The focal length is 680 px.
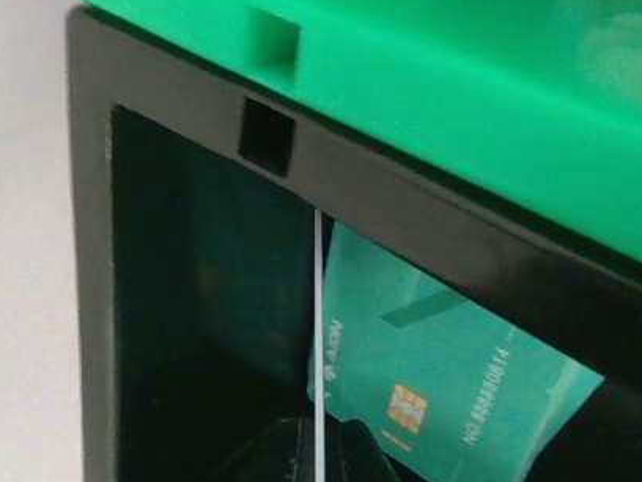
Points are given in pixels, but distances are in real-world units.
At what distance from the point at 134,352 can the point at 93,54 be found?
52mm

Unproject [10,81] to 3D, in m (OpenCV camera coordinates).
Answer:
(-0.098, -0.050, 0.210)

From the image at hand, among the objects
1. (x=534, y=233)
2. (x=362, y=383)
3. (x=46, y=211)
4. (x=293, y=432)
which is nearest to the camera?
(x=534, y=233)

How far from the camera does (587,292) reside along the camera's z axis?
0.06m

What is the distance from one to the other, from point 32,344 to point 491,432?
13.6 cm

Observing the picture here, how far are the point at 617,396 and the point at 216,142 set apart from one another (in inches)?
4.28

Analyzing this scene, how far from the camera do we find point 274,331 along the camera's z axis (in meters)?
0.15

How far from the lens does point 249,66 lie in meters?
0.07

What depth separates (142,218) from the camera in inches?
3.99

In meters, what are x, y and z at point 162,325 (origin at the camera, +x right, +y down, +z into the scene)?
(-0.027, 0.014, 0.118)

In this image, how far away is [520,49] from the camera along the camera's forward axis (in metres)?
0.06

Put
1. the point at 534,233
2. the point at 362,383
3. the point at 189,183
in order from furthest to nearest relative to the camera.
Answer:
1. the point at 362,383
2. the point at 189,183
3. the point at 534,233

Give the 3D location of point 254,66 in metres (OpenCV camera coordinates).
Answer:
(-0.007, -0.018, 0.068)

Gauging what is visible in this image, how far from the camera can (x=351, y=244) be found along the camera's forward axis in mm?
148

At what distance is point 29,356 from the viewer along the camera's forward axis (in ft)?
0.67

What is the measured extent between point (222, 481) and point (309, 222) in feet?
0.21

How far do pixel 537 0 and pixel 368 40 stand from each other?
0.083 ft

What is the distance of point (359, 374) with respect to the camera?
0.531ft

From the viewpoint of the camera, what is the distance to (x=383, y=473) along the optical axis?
7.4cm

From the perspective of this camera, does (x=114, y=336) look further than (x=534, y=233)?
Yes

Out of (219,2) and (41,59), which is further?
(41,59)

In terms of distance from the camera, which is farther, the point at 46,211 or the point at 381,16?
the point at 46,211

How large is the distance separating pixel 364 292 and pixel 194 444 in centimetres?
4.8
